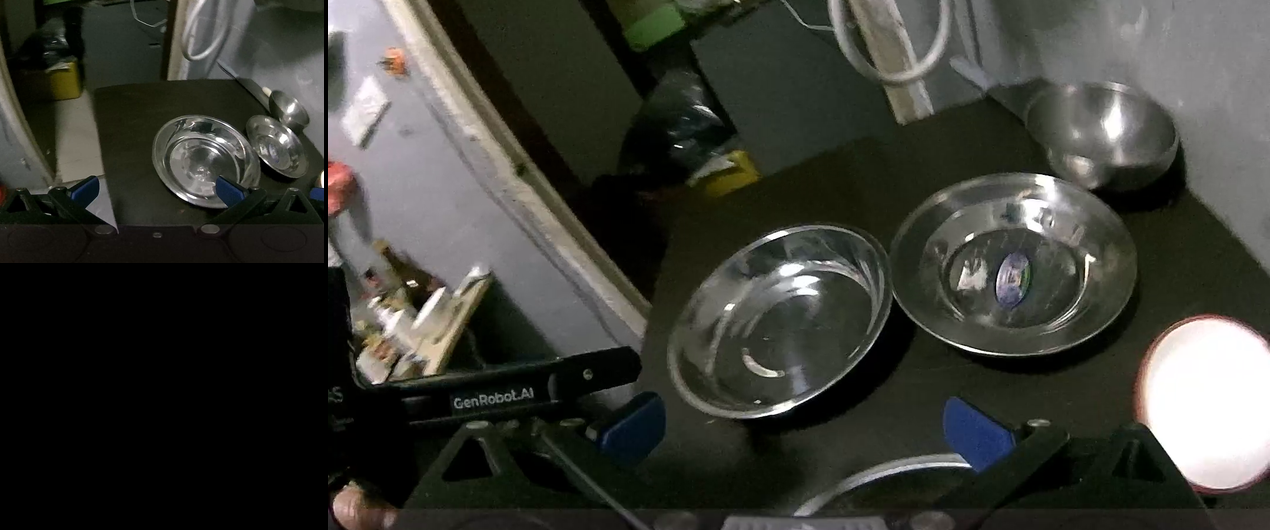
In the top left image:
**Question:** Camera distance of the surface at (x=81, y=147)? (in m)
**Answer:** 1.156 m

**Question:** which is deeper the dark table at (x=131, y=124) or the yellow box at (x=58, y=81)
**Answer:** the yellow box

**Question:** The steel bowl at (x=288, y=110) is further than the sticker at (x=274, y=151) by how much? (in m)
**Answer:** 0.069 m

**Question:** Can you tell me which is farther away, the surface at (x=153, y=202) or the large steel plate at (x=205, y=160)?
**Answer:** the large steel plate at (x=205, y=160)

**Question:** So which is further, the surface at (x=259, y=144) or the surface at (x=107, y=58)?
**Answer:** the surface at (x=107, y=58)

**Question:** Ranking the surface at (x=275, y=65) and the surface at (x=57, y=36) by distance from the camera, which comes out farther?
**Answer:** the surface at (x=57, y=36)

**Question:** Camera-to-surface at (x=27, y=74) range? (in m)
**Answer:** 1.122 m

